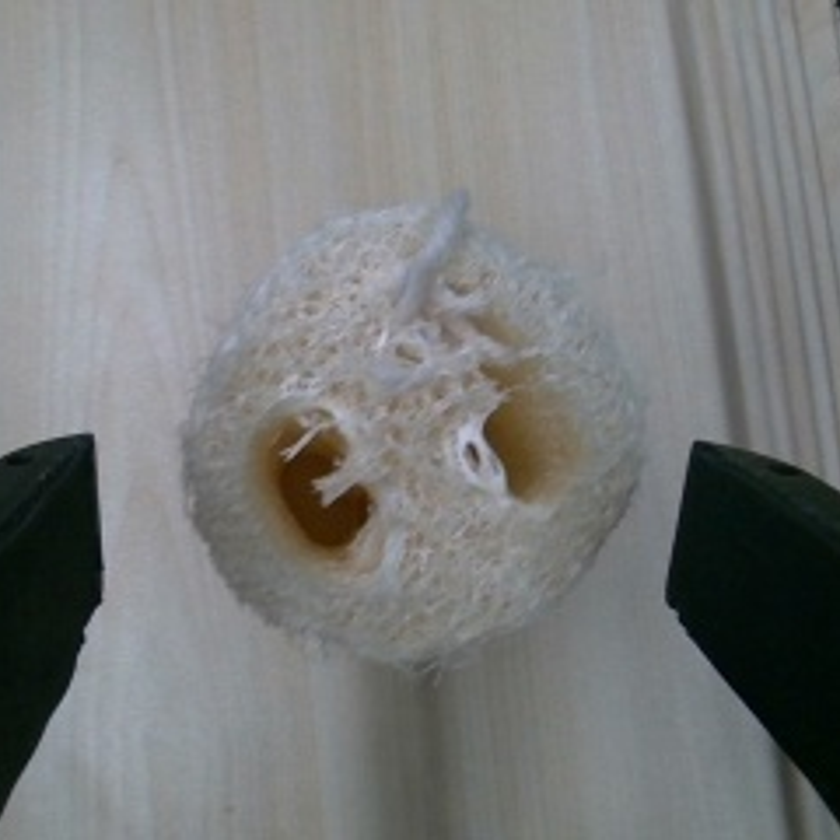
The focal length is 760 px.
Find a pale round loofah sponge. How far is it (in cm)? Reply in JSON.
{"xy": [411, 432], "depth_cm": 9.7}
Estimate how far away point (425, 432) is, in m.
0.097
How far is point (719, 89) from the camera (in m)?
0.183
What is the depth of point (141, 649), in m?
0.182
